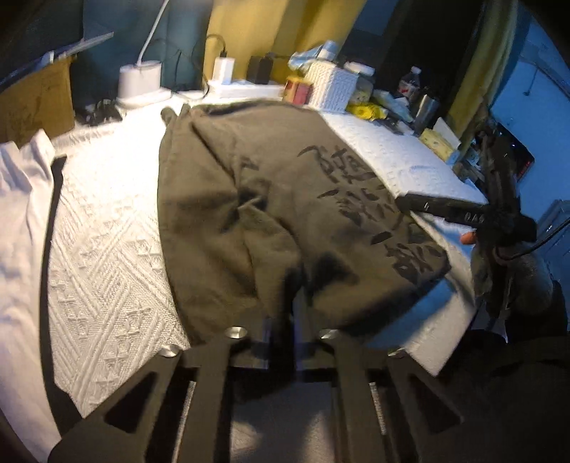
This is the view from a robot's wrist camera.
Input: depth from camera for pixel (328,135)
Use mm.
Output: 288
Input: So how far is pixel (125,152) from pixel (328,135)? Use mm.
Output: 270
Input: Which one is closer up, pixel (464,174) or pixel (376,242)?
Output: pixel (376,242)
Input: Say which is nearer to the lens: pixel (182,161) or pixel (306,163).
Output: pixel (182,161)
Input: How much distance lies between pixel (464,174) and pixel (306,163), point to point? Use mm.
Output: 537
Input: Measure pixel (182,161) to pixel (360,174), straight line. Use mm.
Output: 200
